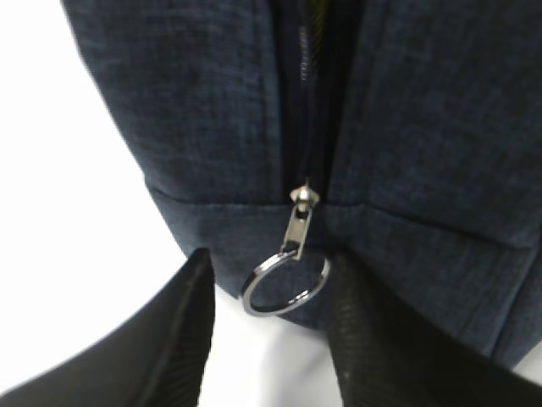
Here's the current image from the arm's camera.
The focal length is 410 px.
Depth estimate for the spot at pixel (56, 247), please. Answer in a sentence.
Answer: The camera's distance to the spot at pixel (56, 247) comes out to 0.234 m.
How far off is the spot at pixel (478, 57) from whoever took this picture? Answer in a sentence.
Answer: The photo places the spot at pixel (478, 57) at a depth of 0.065 m.
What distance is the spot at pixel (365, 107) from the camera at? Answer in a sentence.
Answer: The spot at pixel (365, 107) lies at roughly 0.078 m from the camera.
